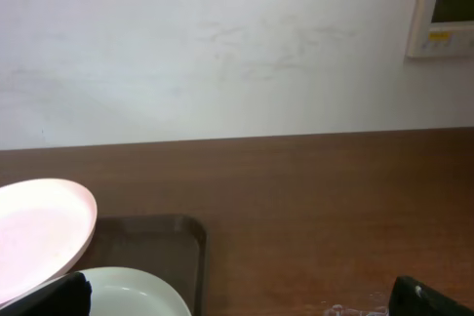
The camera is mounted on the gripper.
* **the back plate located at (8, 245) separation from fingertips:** 15.2 inches
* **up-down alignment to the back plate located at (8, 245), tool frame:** down by 6.2 inches
